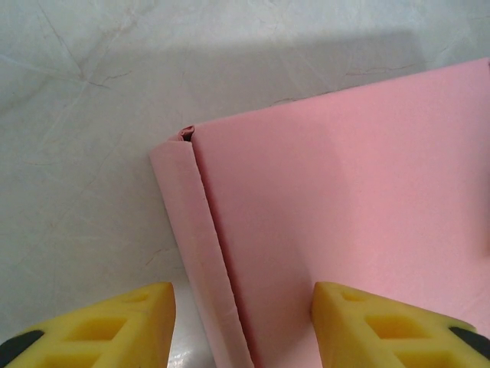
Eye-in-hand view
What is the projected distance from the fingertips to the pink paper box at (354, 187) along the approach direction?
roughly 21 millimeters
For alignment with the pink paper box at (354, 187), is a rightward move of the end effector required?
yes
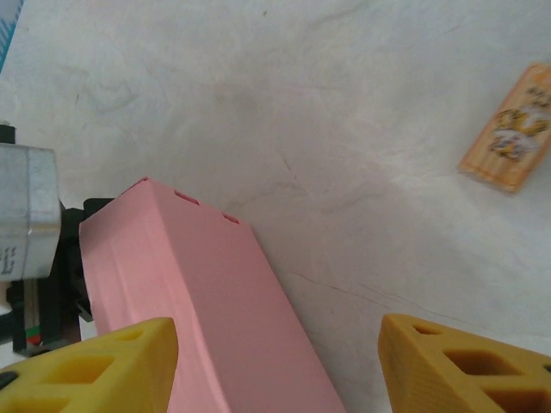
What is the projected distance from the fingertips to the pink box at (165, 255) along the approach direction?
roughly 46 millimeters
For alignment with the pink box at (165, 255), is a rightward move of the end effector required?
no
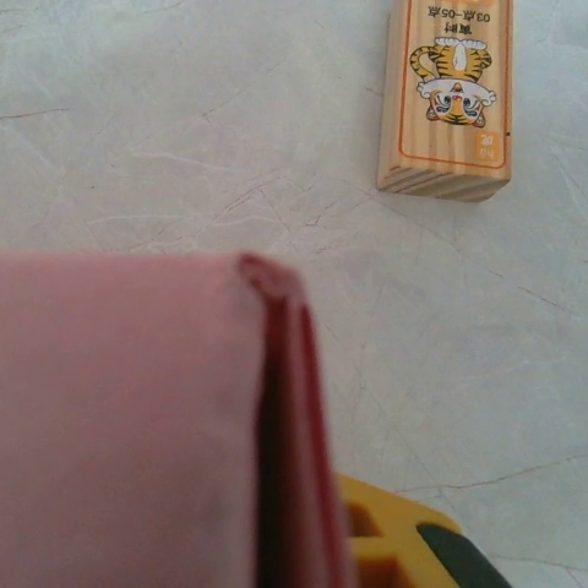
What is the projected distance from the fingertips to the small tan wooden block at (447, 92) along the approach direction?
roughly 64 millimeters
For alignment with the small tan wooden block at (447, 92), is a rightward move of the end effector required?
yes
